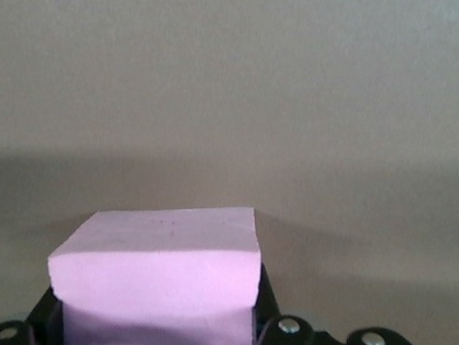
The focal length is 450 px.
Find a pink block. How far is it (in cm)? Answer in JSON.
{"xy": [155, 288], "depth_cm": 12.1}
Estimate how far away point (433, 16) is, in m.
0.17
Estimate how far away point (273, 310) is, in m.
0.12
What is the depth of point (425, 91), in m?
0.17
